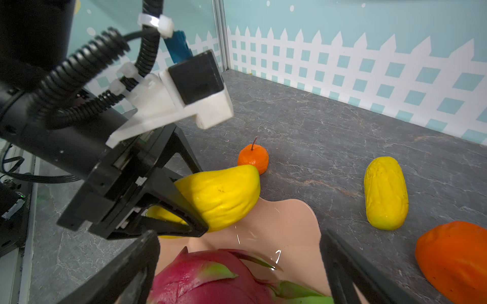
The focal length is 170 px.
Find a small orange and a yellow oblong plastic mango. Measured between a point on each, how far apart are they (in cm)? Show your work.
Small orange: pixel (254, 155), depth: about 31.6 cm
Yellow oblong plastic mango: pixel (384, 183), depth: about 24.5 cm
Gap in the image plane: about 18.4 cm
Depth gap = 31.6 - 24.5 = 7.1 cm
Distance = sqrt(gap in the image plane^2 + depth gap^2) = sqrt(18.4^2 + 7.1^2) = 19.7 cm
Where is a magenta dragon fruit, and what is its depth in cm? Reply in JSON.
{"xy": [208, 277], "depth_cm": 14.3}
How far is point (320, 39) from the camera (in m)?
0.508
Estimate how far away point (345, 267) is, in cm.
7.2
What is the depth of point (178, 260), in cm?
16.5
